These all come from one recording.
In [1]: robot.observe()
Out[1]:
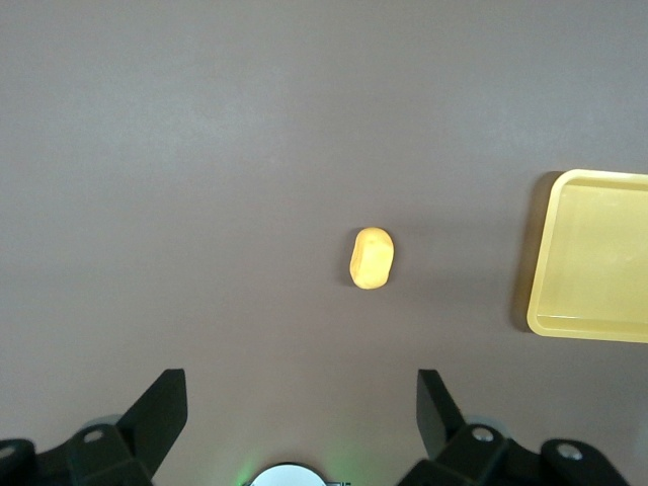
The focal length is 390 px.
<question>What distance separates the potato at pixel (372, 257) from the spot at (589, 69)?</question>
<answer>41.5 cm</answer>
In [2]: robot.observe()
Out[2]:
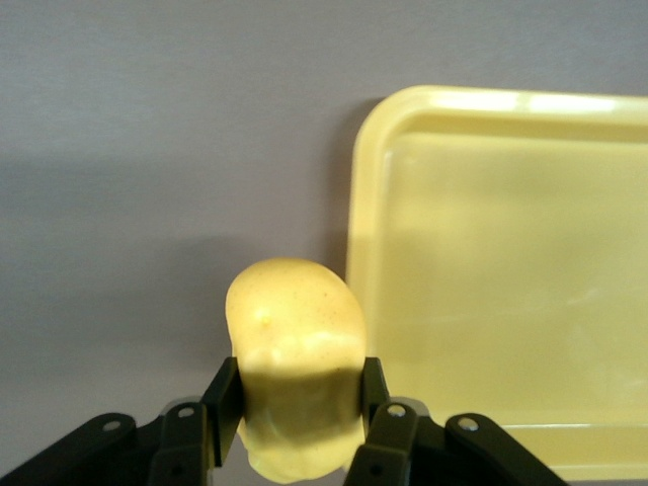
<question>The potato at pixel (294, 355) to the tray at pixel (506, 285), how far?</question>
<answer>17.7 cm</answer>
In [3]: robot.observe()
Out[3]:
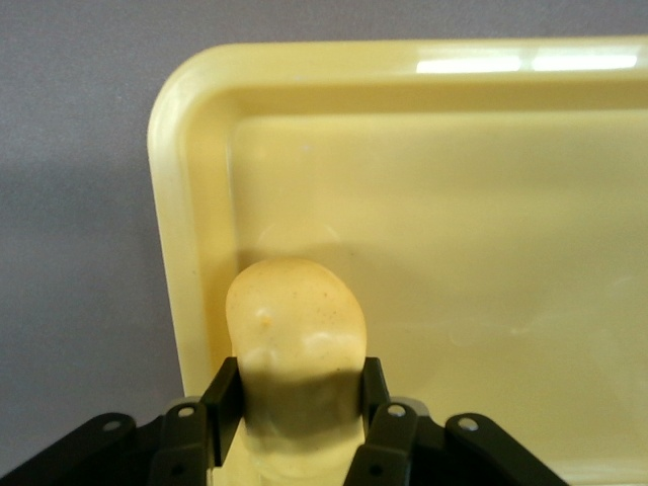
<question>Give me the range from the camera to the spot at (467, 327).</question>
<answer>20.2 cm</answer>
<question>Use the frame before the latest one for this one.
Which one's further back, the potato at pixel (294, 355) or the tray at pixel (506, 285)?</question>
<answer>the tray</answer>
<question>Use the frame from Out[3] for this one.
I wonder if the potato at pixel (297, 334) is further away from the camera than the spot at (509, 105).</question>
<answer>no</answer>
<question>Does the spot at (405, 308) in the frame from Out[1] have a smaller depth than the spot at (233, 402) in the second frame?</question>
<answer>no</answer>
